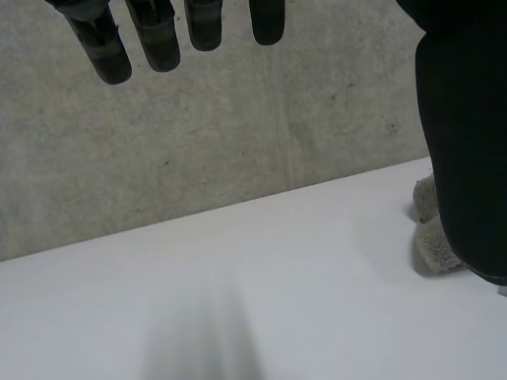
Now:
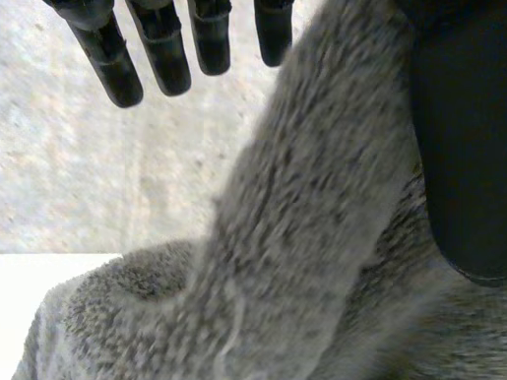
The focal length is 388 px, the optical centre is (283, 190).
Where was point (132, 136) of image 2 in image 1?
[273, 90]
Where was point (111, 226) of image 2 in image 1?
[275, 170]
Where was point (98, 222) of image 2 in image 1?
[265, 169]
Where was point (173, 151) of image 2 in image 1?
[309, 93]
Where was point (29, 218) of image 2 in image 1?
[216, 179]
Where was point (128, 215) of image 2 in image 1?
[286, 157]
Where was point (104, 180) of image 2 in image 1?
[261, 134]
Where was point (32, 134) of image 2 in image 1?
[200, 112]
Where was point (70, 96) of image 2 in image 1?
[217, 72]
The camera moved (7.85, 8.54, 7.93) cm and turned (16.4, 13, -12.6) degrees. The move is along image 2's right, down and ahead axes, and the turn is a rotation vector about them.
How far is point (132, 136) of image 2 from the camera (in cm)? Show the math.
In image 1: (273, 90)
Lens distortion: small
Without the rotation = (273, 90) rotated by (-16.4, -13, 12.6) degrees = (195, 192)
Disparity in x = 195 - 132 = 63 px
Pixels from centre = 195 - 283 = -88 px
Depth = (focal length * move right - pixels from centre * move ahead) / disparity = (388 * 7.85 - (-88) * 7.93) / 63 = (3045.8 - (-697.84)) / 63 = 3743.64 / 63 = 59.4 cm
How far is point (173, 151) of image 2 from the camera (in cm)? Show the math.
In image 1: (309, 93)
Lens distortion: small
Without the rotation = (309, 93) rotated by (-16.4, -13, 12.6) degrees = (229, 203)
Disparity in x = 229 - 173 = 56 px
Pixels from centre = 229 - 283 = -54 px
Depth = (focal length * move right - pixels from centre * move ahead) / disparity = (388 * 7.85 - (-54) * 7.93) / 56 = (3045.8 - (-428.22)) / 56 = 3474.02 / 56 = 62.0 cm
